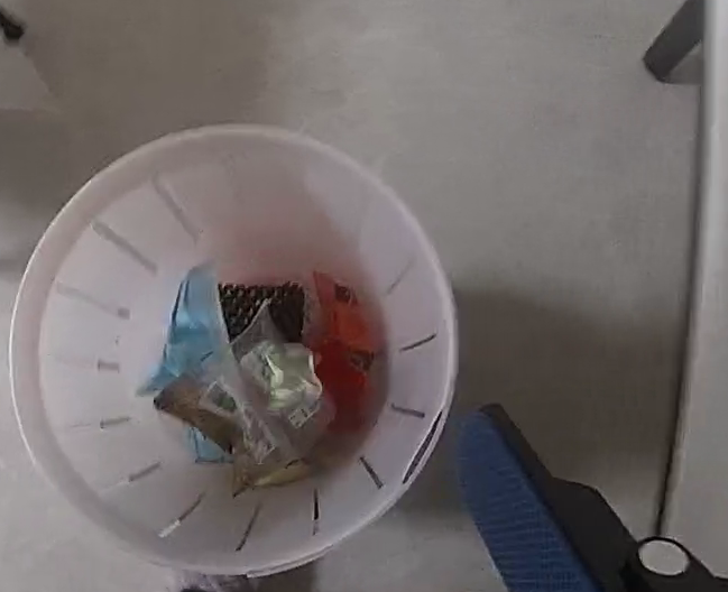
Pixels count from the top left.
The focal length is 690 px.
**Question:** How far does the spot at pixel (126, 544) lie from the point of view of this shot, in cm? Digits only.
**Answer:** 35.6

**Question:** Report the depth value at the spot at pixel (362, 506). (in cm) Digits only.
**Answer:** 38.1

**Question:** What's farther from the viewpoint: the spot at pixel (376, 417) or the spot at pixel (393, 537)?
**Answer:** spot at pixel (393, 537)

